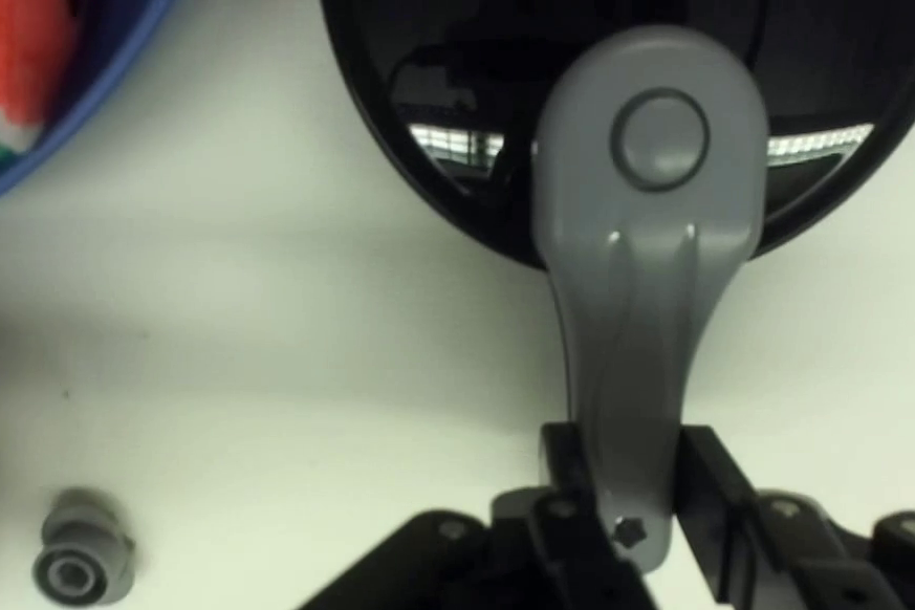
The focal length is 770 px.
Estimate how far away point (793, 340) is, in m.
0.195
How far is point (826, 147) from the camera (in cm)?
15.4
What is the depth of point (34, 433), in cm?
19.5
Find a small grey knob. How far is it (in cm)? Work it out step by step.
Pixel: (83, 550)
Edges: (76, 607), (99, 496)
Size in pixels = √((99 - 76)² + (607 - 496)²) = 113 px
True size ≈ 2.8 cm
Depth = focal length × true size / size in pixels = 770 × 2.8 / 113 = 19.1 cm
